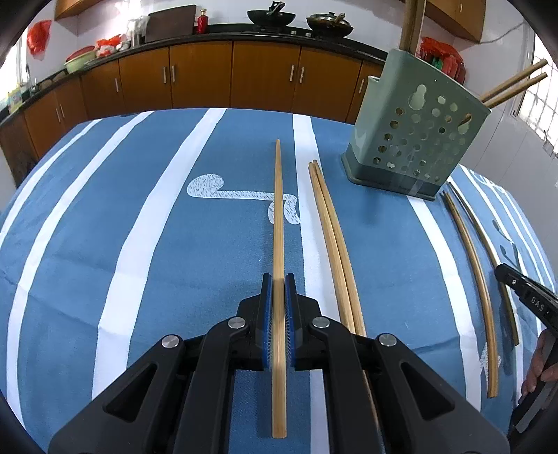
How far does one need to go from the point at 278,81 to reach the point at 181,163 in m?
1.159

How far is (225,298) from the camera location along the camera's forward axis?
0.121 metres

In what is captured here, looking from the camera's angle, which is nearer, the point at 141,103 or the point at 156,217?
the point at 156,217

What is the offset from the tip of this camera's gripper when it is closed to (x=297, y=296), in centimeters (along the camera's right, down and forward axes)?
(0.9, -0.3, -3.4)

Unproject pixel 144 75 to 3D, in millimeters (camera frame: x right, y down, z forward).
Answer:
(-810, -920, 872)

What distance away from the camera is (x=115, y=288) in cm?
10.9

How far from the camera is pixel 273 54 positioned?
0.914 meters

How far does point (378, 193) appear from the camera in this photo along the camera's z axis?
0.208m

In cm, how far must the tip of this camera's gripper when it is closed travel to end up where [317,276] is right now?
2.8

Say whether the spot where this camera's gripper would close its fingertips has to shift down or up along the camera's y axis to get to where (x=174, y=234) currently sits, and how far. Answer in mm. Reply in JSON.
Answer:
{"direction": "up", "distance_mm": 30}

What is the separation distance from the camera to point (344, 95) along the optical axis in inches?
43.89

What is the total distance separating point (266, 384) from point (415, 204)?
0.749 feet

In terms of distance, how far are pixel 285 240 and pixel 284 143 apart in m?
0.139

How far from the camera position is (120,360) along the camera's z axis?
0.268 feet

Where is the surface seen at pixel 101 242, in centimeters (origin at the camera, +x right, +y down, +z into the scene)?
(-13.9, 1.2, 12.8)

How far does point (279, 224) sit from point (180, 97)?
1.335 meters

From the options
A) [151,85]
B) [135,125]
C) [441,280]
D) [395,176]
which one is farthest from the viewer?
[151,85]

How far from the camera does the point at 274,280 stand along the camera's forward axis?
0.424 ft

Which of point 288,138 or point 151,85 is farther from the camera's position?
point 151,85

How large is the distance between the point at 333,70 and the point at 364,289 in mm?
1310

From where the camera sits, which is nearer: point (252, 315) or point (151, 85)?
point (252, 315)

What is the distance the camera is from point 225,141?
23.0 centimetres

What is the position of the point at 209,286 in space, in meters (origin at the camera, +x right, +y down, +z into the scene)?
(-0.042, 0.037, 0.124)

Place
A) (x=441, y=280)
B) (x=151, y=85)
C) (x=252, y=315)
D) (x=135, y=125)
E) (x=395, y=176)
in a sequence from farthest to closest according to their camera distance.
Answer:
(x=151, y=85) → (x=135, y=125) → (x=395, y=176) → (x=441, y=280) → (x=252, y=315)

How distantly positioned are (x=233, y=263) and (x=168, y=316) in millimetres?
54

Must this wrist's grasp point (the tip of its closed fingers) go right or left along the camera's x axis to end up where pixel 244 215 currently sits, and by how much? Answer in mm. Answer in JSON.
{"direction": "left", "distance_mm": 25}

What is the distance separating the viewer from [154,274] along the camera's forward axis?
0.400 ft
